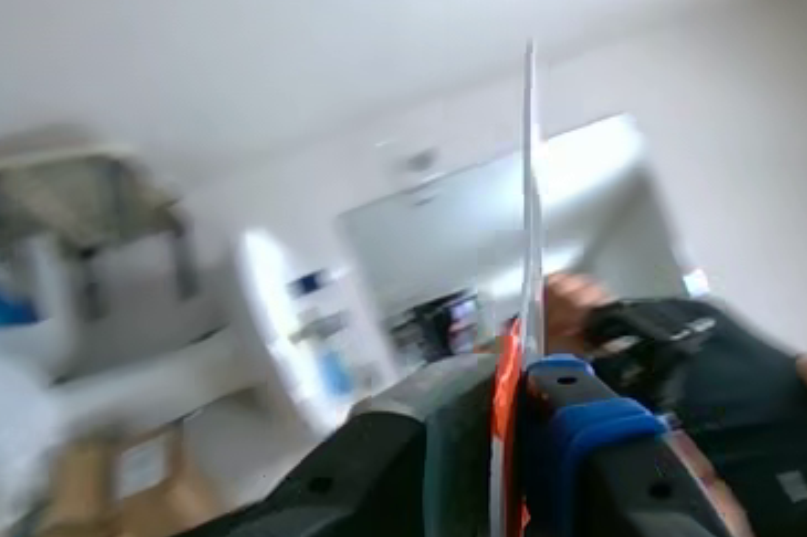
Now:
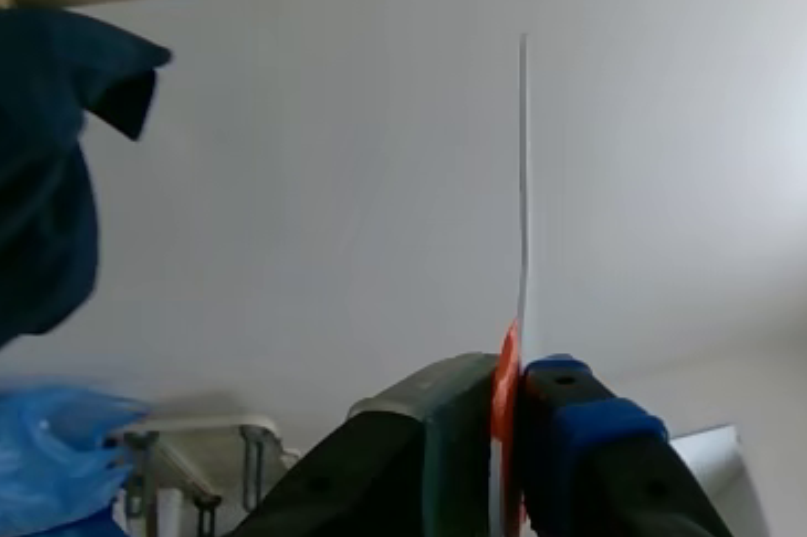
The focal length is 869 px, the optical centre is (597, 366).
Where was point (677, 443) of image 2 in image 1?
[567, 138]
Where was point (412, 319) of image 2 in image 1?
[255, 13]
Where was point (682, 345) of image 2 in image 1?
[560, 30]
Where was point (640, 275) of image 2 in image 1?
out of view
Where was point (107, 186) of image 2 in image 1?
out of view
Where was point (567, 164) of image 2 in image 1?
out of view
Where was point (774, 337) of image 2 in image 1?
[657, 14]
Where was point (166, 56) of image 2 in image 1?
out of view
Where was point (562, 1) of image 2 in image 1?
out of view
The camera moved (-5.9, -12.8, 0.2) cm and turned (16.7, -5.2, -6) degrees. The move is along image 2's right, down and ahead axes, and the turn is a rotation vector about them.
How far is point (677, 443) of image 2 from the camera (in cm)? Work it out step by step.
In image 1: (567, 138)
Lens distortion: small
Corrected for the turn = (567, 138) rotated by (-16.7, 5.2, 6) degrees = (656, 398)
Disparity in y = 398 − 443 = -45 px
Pixels from centre = 398 − 366 = 32 px
Depth = (focal length × move down − pixels from centre × move ahead) ÷ disparity = (869 × (-12.8) − 32 × 0.2) ÷ (-45) = (-11123.2 − 6.4) ÷ (-45) = -11129.6 ÷ (-45) = 247.3 cm
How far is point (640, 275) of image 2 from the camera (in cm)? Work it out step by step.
In image 1: out of view, so can't triangulate
Depth ≈ 193.2 cm
